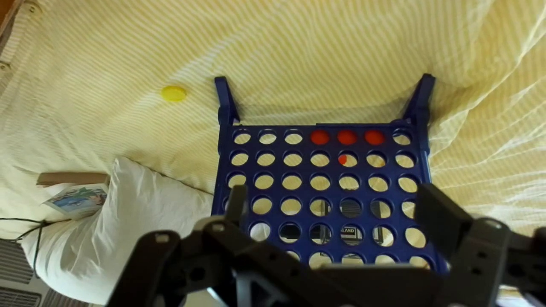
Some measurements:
**Question:** Camera distance of point (323, 47)? (in inches) Answer in JSON.
**Answer:** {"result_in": 14.0}

**Question:** What's the depth of the yellow disc at (173, 94) in this frame? (in inches) Answer in JSON.
**Answer:** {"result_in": 16.7}

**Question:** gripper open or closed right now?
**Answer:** It's open, with the two fingers spread well apart.

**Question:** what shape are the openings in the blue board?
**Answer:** They're round.

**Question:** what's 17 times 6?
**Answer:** 17 times 6 is 102.

**Question:** Estimate depth: point (233, 91). (in inches) Answer in JSON.
**Answer:** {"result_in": 16.6}

**Question:** Range to point (149, 169)? (in inches) Answer in JSON.
**Answer:** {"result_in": 24.1}

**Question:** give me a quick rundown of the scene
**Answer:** A blue grid game board with a few red discs in it is on pale yellow striped fabric, and a loose yellow disc lies nearby. A white pillow-like item is at the lower left, and the black gripper comes in from the bottom.

